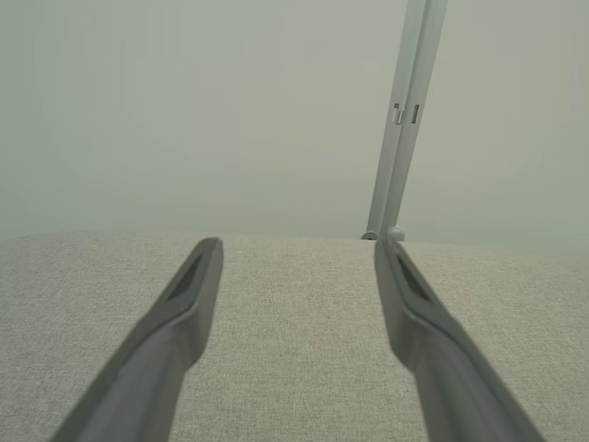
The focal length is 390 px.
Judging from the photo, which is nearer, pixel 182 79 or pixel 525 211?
pixel 182 79

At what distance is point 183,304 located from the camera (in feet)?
0.258

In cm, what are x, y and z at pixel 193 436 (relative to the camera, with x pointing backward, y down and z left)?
(-22.5, 13.1, 6.1)

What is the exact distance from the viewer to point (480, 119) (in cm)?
73.8

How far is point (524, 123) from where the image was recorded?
74.4 cm

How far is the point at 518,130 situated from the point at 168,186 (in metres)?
0.694

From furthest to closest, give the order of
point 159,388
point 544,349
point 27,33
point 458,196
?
point 458,196, point 27,33, point 544,349, point 159,388

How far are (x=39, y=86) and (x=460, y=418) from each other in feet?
2.633

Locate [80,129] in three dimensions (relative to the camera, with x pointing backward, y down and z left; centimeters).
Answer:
(-68.8, -16.8, 39.2)

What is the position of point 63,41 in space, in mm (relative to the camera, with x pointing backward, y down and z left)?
(-626, -301, 387)

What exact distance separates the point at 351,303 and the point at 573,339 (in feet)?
0.648

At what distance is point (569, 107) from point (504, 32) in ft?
0.670

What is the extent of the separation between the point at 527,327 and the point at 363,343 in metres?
0.160

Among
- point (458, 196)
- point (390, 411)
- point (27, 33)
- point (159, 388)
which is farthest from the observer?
point (458, 196)

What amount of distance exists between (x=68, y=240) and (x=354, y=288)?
33.8 centimetres

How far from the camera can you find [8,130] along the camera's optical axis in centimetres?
67.9

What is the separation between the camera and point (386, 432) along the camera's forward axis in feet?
0.780

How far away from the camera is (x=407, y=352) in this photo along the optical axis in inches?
3.21

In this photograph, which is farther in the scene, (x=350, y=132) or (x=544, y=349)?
(x=350, y=132)

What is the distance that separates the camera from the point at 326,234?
810 millimetres

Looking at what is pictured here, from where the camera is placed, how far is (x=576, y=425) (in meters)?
0.253

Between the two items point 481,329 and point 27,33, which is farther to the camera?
point 27,33

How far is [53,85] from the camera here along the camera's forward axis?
0.653 metres
